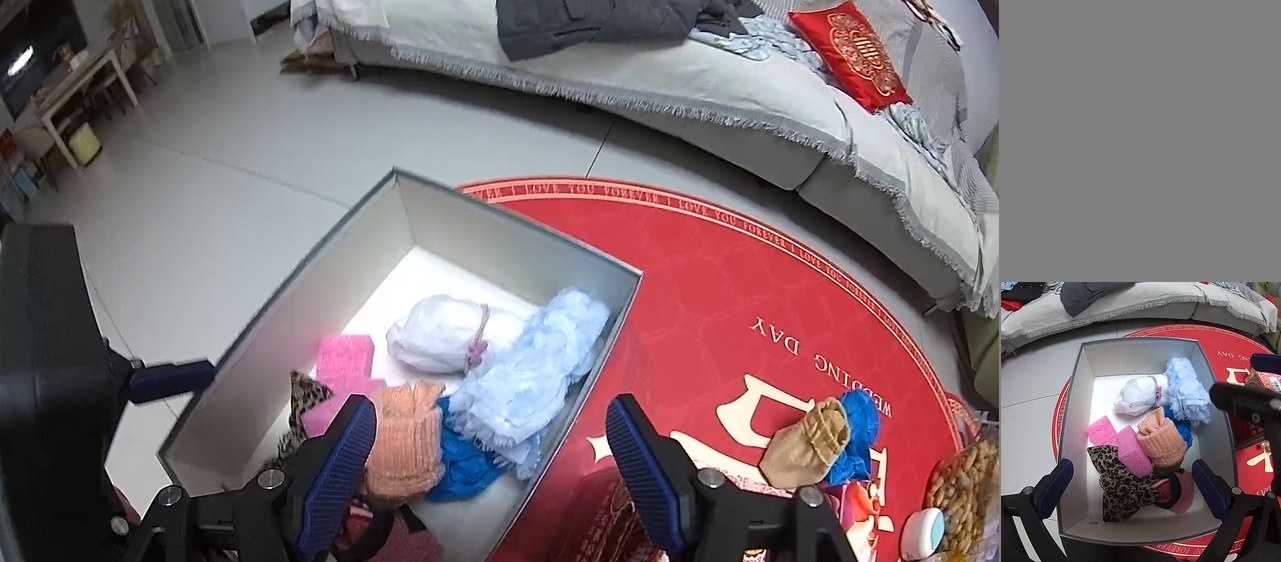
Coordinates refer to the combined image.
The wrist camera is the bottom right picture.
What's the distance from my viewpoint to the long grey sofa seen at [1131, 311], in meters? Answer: Somewhere near 0.792 m.
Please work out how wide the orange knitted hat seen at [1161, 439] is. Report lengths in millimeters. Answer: roughly 48 mm
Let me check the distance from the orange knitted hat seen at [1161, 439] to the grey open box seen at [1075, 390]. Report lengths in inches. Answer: Straight line: 5.3 in.
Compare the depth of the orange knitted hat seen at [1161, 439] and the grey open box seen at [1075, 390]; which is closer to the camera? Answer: The orange knitted hat is the nearer one.
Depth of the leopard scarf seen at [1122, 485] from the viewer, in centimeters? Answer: It's about 16.7 cm away.
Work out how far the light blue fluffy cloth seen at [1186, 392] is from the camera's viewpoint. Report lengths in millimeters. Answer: The camera is 178 mm from the light blue fluffy cloth seen at [1186, 392].
